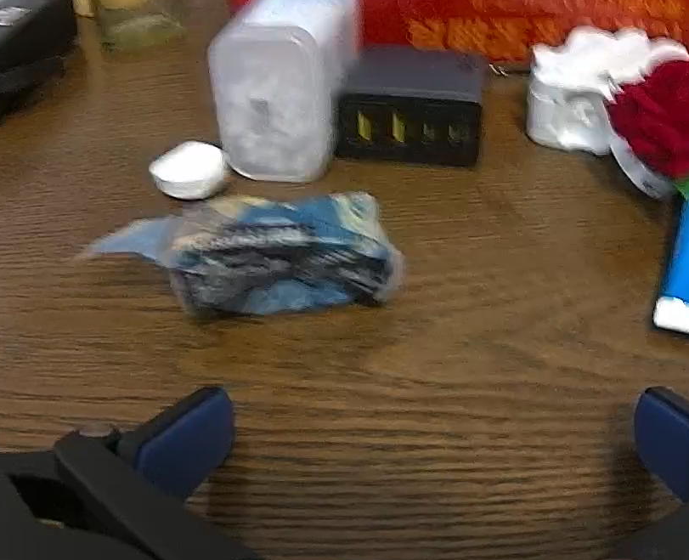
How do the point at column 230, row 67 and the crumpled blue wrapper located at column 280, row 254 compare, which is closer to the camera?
The crumpled blue wrapper located at column 280, row 254
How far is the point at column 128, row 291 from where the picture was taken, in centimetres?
21.0 centimetres
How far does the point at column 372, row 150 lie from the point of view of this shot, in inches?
10.1 inches
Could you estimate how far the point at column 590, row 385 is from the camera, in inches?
6.5 inches
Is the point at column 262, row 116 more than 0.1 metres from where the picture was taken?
Yes
